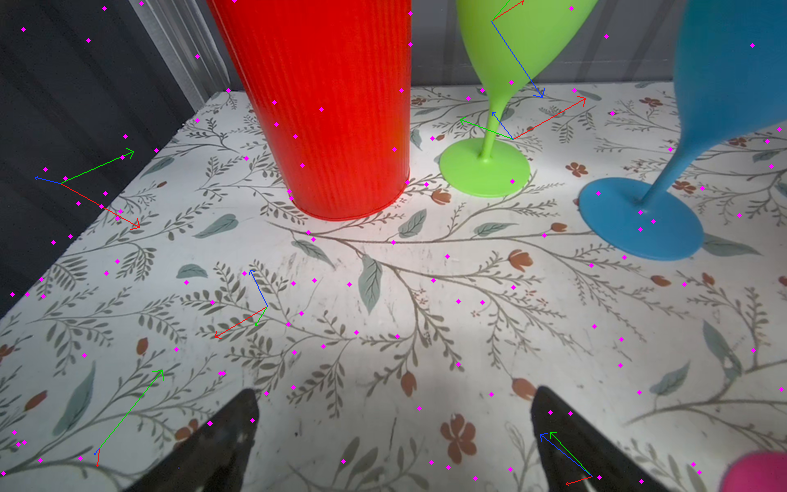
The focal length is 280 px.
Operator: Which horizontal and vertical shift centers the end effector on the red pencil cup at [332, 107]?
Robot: left 3.1 centimeters; up 8.4 centimeters
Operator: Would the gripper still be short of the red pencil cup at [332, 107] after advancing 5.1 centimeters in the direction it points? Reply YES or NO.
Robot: YES
